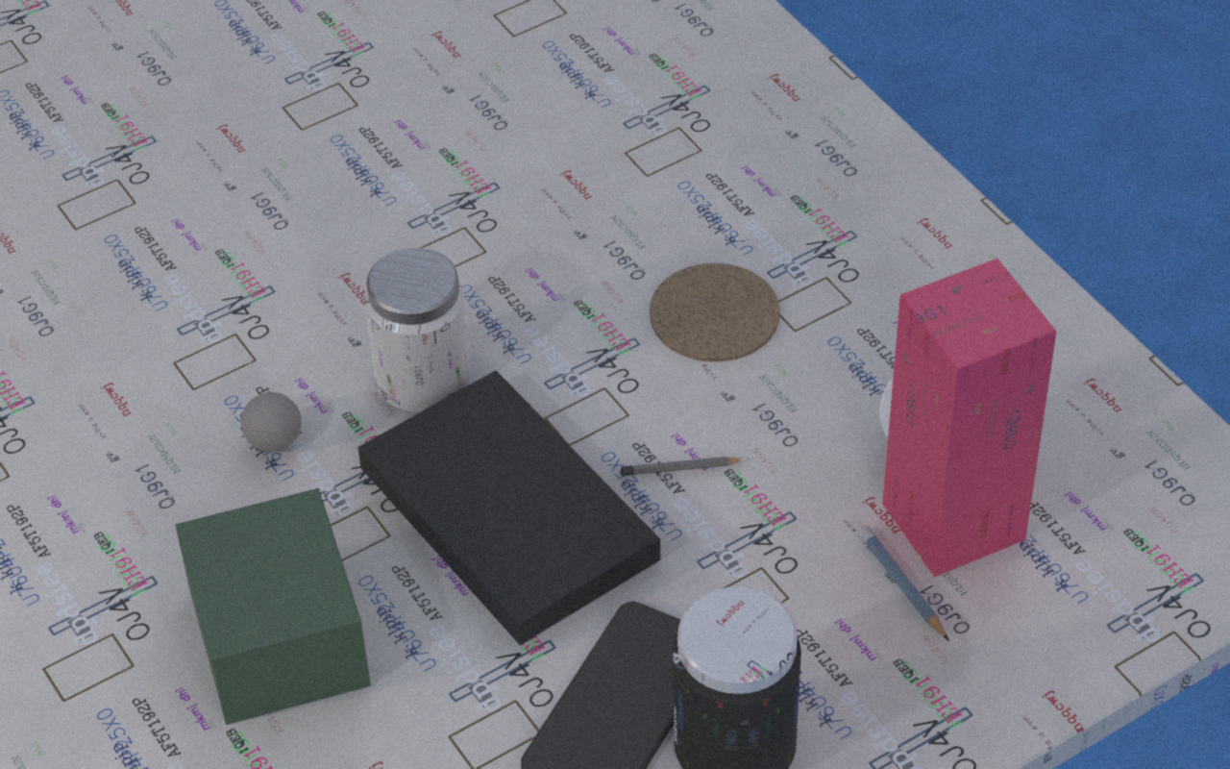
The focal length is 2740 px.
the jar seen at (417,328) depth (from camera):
1.9m.
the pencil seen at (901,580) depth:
1.9m.
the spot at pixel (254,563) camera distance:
1.8m.
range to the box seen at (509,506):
1.9m.
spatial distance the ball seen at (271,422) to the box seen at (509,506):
0.2m.
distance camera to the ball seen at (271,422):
1.9m.
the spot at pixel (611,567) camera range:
1.9m.
